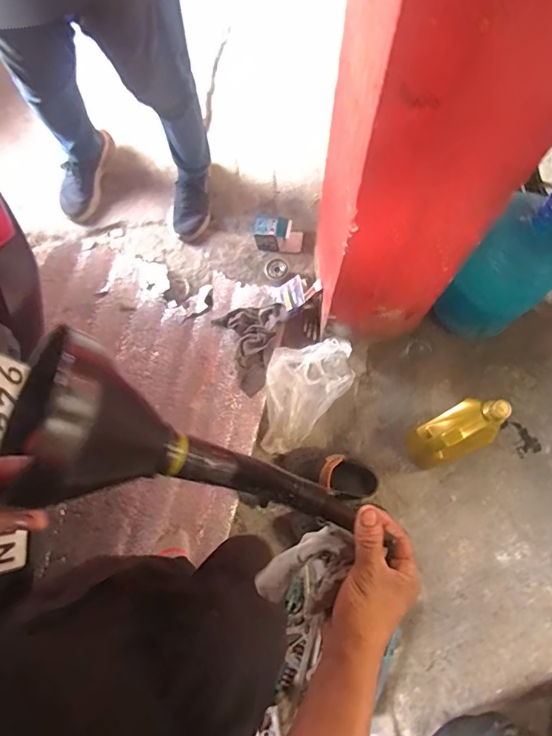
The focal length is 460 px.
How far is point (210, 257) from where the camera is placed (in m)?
1.500

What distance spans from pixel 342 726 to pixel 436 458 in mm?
863

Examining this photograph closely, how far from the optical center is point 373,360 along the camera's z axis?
134.7cm

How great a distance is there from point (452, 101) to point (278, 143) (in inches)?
63.98

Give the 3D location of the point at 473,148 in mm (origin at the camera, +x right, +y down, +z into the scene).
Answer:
(269, -291, 634)

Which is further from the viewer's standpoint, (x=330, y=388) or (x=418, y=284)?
(x=330, y=388)

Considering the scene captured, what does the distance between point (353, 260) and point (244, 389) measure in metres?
0.593

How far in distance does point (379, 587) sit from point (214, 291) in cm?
119.4

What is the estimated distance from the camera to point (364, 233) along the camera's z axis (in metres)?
0.831

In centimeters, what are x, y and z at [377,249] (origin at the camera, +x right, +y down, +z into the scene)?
(19.4, -21.5, 87.4)

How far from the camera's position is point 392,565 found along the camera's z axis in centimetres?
40.9

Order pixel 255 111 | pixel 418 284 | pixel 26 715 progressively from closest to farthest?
pixel 26 715, pixel 418 284, pixel 255 111

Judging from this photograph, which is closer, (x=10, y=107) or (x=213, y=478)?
(x=213, y=478)

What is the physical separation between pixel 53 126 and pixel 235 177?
522 millimetres

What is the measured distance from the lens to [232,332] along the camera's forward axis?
55.39 inches

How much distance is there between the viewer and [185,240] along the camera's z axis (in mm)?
1529

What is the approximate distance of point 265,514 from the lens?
49.71 inches

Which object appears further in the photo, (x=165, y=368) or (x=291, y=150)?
(x=291, y=150)

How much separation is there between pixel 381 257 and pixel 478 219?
0.602 feet

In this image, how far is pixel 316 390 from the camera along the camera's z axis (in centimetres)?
129.3

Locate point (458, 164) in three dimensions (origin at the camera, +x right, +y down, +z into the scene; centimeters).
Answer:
(25.9, -28.1, 66.2)

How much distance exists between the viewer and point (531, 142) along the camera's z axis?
624mm

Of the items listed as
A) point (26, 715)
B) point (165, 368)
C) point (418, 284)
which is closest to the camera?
point (26, 715)
